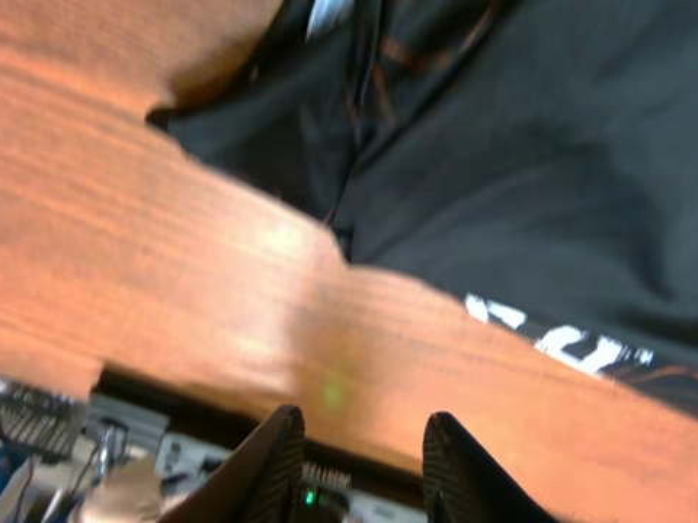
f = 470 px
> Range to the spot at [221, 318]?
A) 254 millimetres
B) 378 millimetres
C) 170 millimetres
A
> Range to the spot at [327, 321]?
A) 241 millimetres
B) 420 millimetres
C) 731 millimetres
A
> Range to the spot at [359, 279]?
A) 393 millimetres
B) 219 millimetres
B
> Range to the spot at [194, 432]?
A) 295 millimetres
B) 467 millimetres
A
